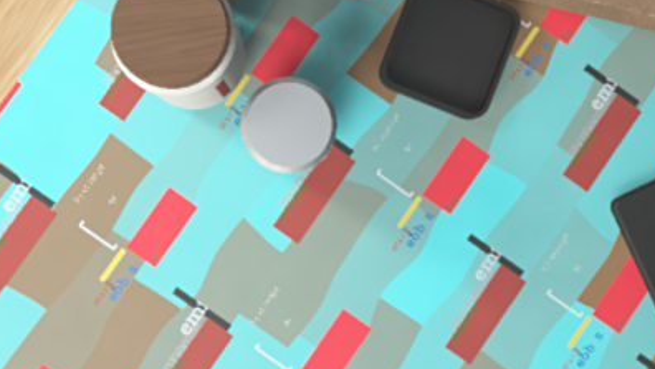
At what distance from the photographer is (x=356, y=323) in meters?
0.692

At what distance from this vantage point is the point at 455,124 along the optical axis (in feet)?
2.274

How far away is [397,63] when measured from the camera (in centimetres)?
68.7

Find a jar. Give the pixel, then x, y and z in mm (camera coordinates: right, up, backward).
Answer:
(177, 38), at (-95, 94, -530)

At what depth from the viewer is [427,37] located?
2.256 feet

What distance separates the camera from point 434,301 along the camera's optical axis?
69.5cm
